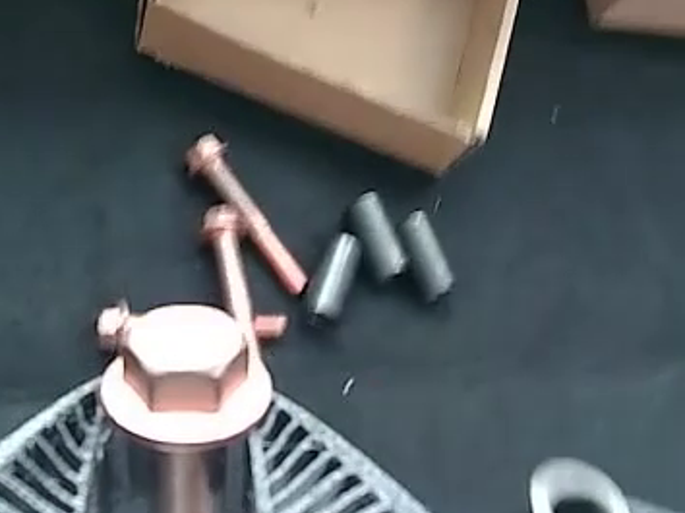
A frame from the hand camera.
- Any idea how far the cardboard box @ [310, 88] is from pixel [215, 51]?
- 4.3 centimeters
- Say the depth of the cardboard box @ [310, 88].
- 37.2 centimeters
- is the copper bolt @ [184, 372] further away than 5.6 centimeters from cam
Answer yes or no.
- Yes
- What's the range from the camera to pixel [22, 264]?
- 32.3 centimeters
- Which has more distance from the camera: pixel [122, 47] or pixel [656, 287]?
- Pixel [656, 287]
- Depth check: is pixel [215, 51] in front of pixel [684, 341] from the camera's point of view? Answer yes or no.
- Yes
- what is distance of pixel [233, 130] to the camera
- 37.5 centimeters
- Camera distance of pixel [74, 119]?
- 35.1 centimeters
